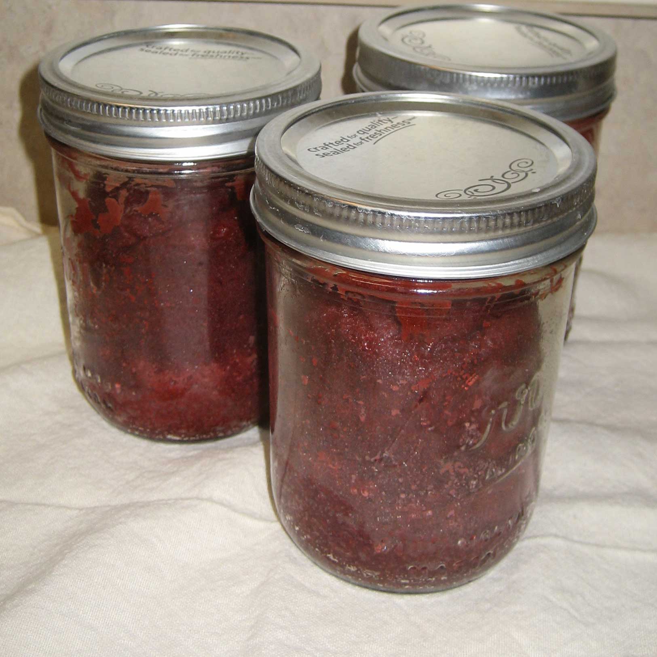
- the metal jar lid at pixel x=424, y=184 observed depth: 0.360m
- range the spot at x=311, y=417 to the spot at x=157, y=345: 0.074m
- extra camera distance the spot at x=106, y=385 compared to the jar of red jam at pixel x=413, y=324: 0.100m
